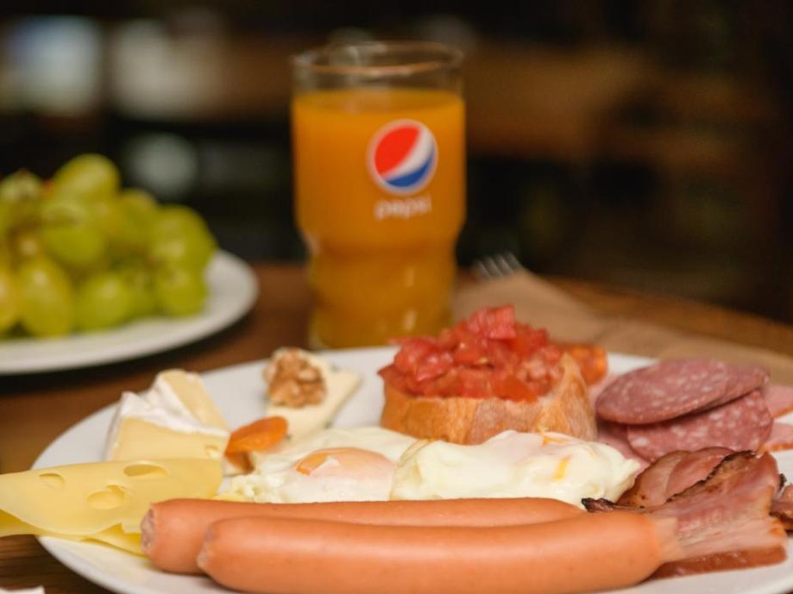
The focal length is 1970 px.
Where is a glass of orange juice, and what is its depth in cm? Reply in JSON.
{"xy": [379, 187], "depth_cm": 82.7}
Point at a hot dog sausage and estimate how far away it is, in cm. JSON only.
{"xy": [437, 559], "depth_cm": 57.5}
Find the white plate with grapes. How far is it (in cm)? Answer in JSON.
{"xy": [91, 271], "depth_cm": 87.7}
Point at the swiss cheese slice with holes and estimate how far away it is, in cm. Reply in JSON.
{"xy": [84, 499], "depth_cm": 62.6}
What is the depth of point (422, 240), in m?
0.84
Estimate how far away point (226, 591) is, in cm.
59.1
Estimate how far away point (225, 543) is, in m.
0.58
